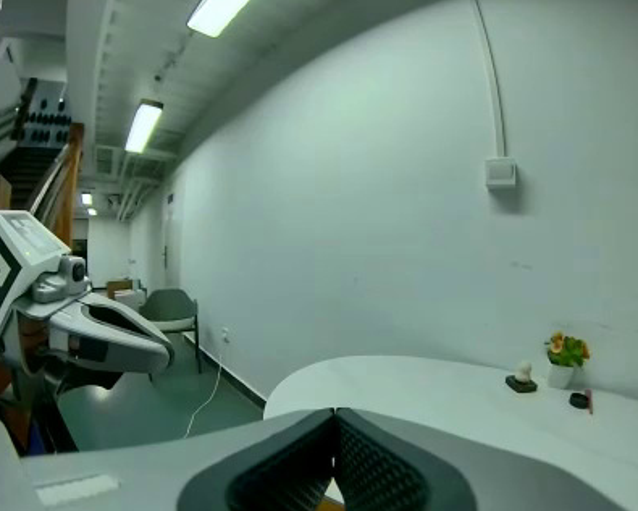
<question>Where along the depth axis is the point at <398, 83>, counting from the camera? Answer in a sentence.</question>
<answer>In this image, the depth of the point at <398, 83> is roughly 0.82 m.</answer>
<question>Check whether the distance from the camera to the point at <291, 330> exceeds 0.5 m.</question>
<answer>Yep</answer>
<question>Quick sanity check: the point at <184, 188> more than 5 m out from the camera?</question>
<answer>Nope</answer>
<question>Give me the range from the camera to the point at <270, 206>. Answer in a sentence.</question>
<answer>The distance between the lens and the point at <270, 206> is 1.35 m.</answer>
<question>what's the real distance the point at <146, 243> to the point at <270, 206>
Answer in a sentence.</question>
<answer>Taking depth into account, the point at <146, 243> and the point at <270, 206> are 4.68 m apart.</answer>
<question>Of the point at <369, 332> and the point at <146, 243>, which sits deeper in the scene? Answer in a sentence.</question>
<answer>Looking at the point at <369, 332> and the point at <146, 243>, the one further back is the point at <146, 243>.</answer>
